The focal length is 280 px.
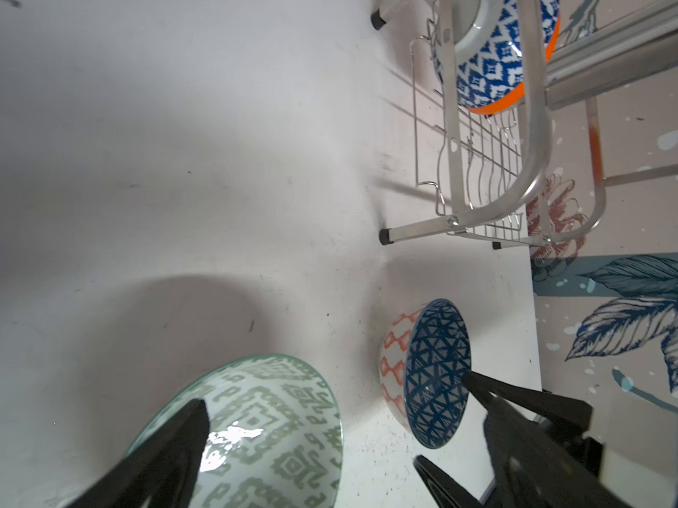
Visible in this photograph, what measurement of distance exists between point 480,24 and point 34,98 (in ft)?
0.968

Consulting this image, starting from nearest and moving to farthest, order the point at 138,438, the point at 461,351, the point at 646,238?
1. the point at 138,438
2. the point at 461,351
3. the point at 646,238

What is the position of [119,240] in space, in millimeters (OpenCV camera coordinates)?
(-115, -7, 152)

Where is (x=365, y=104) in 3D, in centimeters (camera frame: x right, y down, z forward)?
(2.8, -14.5, 29.1)

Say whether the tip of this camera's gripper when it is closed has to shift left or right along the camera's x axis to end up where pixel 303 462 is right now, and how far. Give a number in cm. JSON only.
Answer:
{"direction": "left", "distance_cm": 2.4}

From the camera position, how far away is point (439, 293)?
366 mm

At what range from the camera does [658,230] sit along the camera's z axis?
543 mm

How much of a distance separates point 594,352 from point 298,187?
2.491 feet

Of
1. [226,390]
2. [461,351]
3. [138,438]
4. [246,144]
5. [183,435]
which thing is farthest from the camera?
[461,351]

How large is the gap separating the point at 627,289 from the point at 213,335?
2.570 ft

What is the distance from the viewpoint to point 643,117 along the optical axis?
552 mm

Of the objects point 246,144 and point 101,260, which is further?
point 246,144

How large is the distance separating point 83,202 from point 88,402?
9.1 cm

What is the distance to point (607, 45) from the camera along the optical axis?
1.899 feet

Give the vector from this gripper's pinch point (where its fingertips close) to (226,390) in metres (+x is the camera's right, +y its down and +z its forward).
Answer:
(-0.068, 0.027, 0.077)

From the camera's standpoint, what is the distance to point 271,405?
0.622 ft

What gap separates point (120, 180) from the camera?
15.4cm

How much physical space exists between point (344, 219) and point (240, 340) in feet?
0.421

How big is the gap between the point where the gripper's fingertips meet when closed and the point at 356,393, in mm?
179

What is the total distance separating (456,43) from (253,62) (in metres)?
0.173

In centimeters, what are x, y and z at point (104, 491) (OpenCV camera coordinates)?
(-4.9, 4.7, 6.2)

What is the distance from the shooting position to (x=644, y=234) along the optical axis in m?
0.558

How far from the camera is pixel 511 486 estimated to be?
8.2cm

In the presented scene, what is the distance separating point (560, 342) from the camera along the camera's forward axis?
0.669m

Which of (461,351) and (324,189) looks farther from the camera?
(461,351)

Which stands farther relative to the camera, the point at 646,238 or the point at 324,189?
the point at 646,238

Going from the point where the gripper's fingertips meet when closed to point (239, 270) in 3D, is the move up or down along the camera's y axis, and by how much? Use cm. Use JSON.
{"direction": "up", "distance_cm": 3.9}
